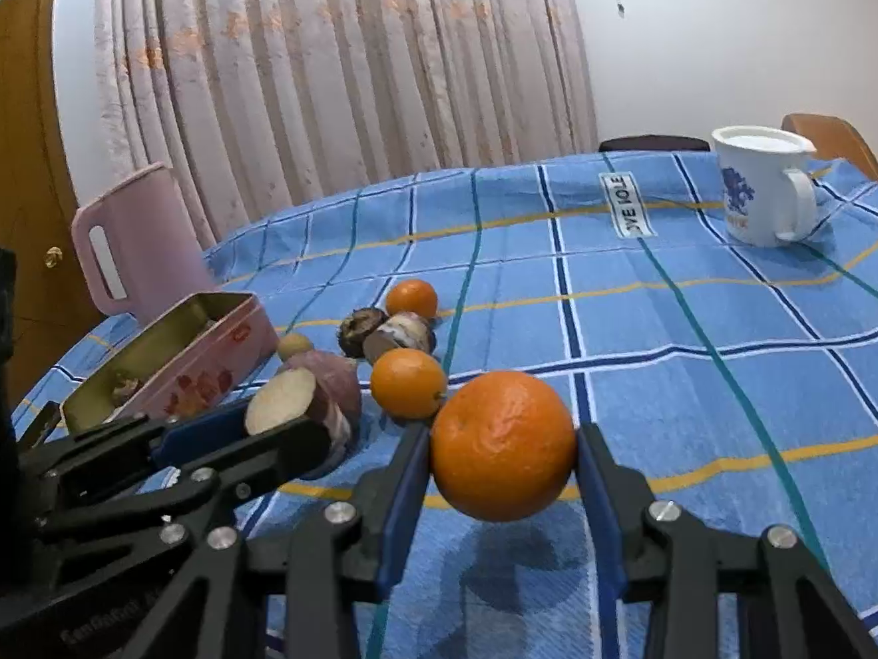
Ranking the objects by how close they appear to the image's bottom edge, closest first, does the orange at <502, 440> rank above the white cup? Yes.
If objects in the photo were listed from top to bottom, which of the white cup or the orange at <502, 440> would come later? The orange.
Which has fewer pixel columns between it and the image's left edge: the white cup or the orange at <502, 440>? The orange.
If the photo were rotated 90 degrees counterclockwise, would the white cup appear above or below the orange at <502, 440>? Above.
